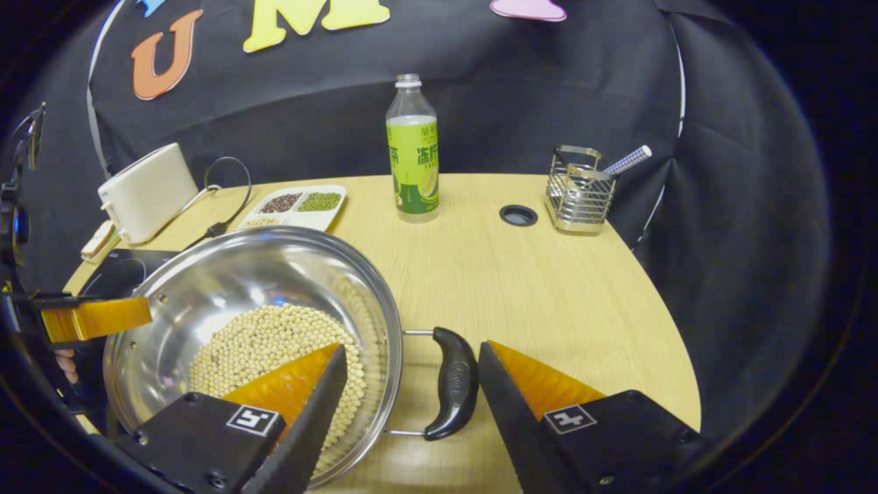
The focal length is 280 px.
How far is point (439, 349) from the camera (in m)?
0.215
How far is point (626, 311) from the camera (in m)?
0.212
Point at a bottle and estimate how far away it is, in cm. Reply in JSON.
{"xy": [411, 116], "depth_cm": 29.5}
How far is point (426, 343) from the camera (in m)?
0.222
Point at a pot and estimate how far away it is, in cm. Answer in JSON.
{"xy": [256, 267], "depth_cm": 24.9}
